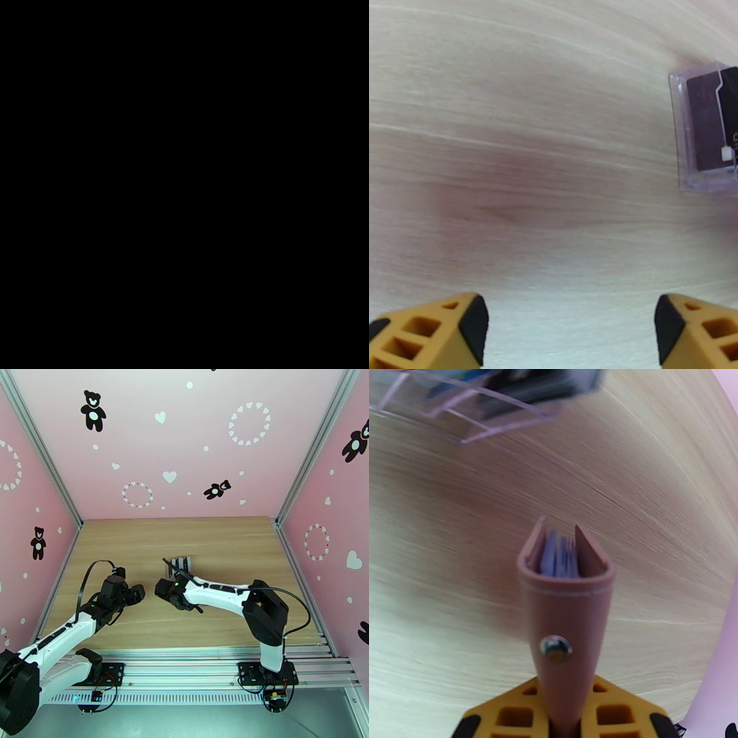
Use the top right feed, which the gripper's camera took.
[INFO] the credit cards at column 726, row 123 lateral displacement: right 5.0 inches
